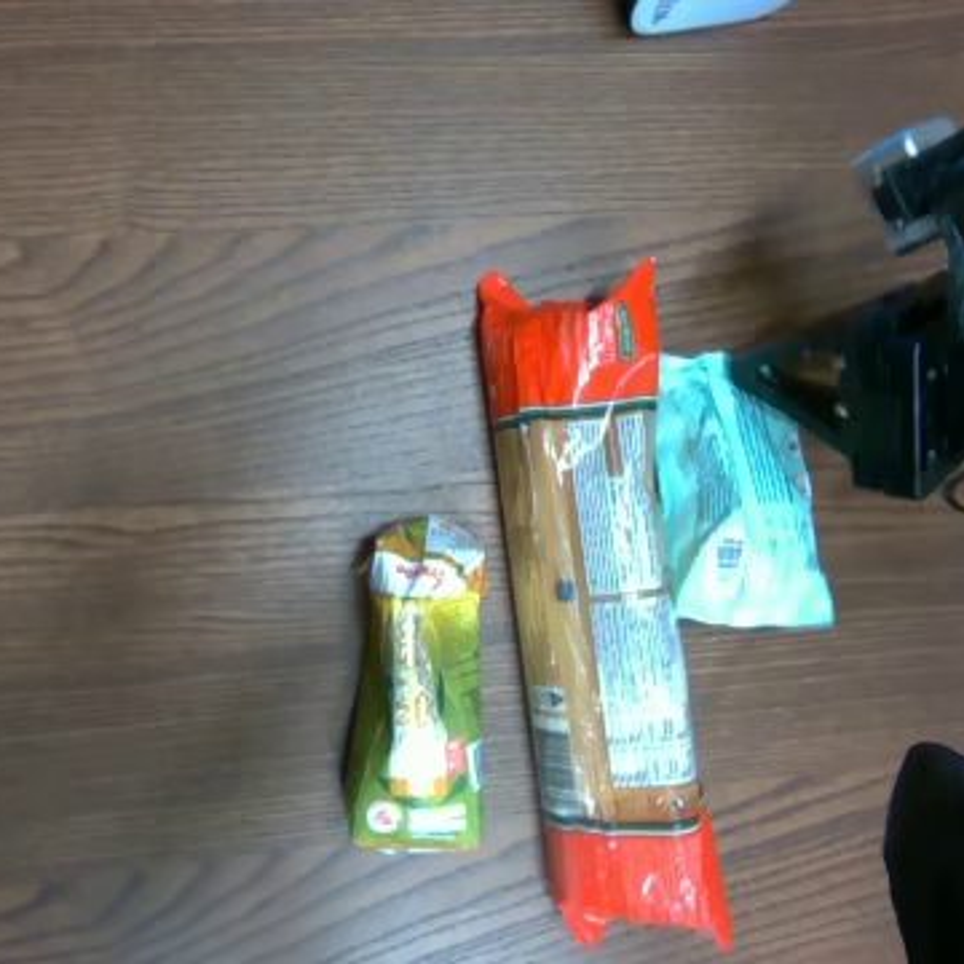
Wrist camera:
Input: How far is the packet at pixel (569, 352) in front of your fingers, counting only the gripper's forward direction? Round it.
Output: Approx. 0.29 m
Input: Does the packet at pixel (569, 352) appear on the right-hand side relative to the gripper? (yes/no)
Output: Yes
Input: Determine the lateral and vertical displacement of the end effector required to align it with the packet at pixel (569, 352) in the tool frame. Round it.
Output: Right by 0.06 m, down by 0.04 m
